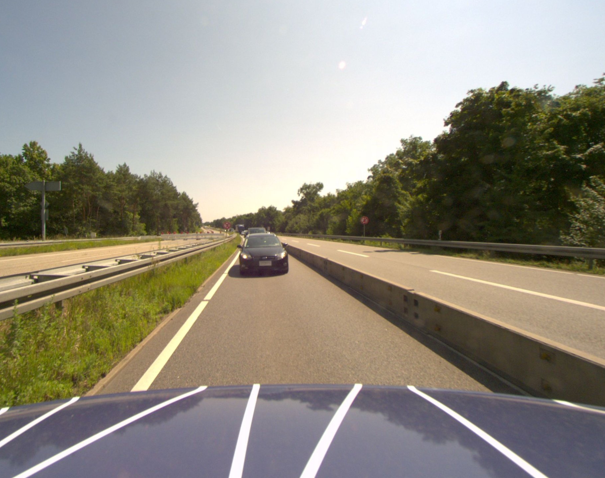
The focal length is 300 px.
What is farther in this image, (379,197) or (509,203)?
(379,197)

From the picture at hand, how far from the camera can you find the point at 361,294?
7.22 meters

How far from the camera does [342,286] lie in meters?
8.77

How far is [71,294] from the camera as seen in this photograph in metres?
3.73

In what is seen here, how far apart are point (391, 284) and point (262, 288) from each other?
3838 mm

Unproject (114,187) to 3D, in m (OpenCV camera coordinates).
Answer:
(-33.43, -9.15, 48.70)

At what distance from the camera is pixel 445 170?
2551cm

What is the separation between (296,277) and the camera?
10747 millimetres

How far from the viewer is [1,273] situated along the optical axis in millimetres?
8926

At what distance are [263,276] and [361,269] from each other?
4196mm

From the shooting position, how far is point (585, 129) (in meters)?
25.5

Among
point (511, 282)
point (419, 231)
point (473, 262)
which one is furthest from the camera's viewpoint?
point (419, 231)

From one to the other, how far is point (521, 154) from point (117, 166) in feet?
198

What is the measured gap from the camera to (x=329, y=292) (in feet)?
27.2

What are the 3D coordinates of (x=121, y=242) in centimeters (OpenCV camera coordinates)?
(-2004, 44, 3048)

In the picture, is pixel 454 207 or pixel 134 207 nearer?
pixel 454 207

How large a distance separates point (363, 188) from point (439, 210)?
135 ft

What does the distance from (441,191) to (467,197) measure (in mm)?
1861

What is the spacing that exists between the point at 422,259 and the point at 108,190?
50969 millimetres

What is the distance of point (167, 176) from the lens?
239ft

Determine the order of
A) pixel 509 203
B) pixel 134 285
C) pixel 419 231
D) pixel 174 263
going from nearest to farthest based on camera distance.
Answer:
pixel 134 285
pixel 174 263
pixel 509 203
pixel 419 231

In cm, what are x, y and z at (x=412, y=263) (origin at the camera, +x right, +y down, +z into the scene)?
(492, 112, 1497)

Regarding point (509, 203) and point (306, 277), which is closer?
point (306, 277)
